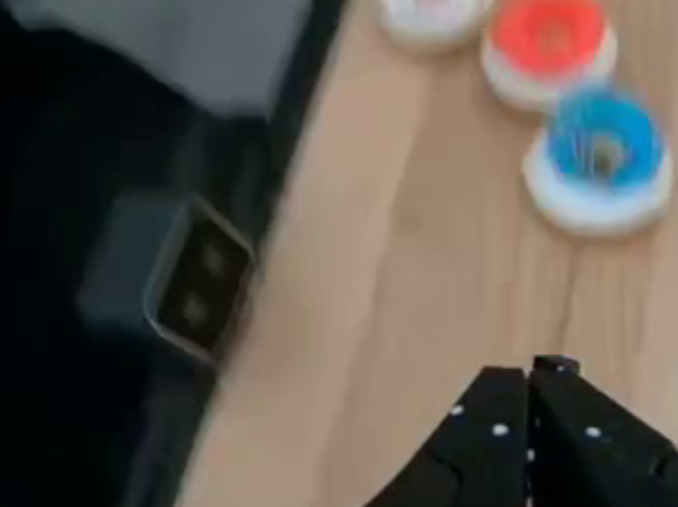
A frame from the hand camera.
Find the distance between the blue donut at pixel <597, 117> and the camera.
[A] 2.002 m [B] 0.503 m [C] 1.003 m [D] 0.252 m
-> [D] 0.252 m
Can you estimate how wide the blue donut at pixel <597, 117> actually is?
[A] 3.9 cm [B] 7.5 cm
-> [A] 3.9 cm
